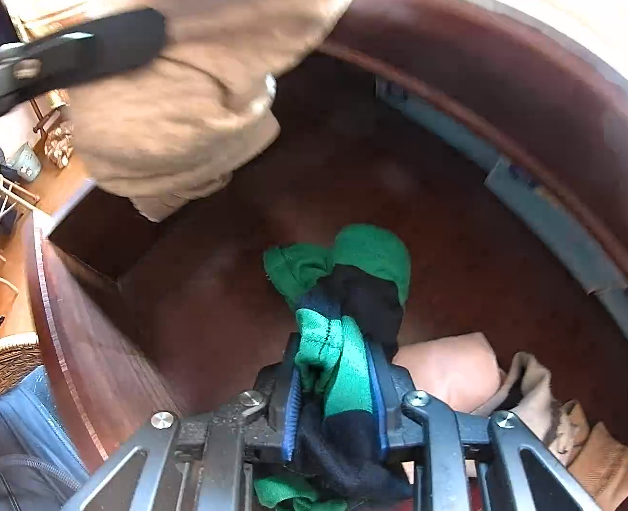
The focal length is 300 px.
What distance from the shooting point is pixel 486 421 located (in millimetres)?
62

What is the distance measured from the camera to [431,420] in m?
0.062

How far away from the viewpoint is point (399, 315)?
0.384ft

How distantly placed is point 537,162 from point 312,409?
0.465ft

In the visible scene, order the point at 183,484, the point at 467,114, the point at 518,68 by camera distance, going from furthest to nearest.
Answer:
the point at 467,114
the point at 518,68
the point at 183,484

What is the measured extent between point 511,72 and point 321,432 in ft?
0.512

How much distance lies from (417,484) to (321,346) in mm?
56

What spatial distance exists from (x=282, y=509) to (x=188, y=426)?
0.048 metres

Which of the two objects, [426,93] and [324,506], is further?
[426,93]

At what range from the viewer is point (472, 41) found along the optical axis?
0.090 metres

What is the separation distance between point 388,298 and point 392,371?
0.036m

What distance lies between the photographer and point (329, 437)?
0.077 metres

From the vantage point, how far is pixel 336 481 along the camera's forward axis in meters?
0.066

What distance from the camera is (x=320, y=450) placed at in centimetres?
7.3

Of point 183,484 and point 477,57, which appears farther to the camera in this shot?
point 477,57

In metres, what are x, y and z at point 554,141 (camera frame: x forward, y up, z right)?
(0.090, 0.051, 0.104)

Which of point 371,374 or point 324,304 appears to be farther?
point 324,304

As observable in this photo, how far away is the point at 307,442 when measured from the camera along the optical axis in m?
0.075

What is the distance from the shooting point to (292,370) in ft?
0.293

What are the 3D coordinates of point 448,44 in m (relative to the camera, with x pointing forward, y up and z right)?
(0.101, 0.100, 0.061)

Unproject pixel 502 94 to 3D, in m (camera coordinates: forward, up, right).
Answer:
(0.098, 0.074, 0.083)

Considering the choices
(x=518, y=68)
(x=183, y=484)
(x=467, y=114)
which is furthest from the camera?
(x=467, y=114)

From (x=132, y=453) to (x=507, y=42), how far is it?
18.5 cm
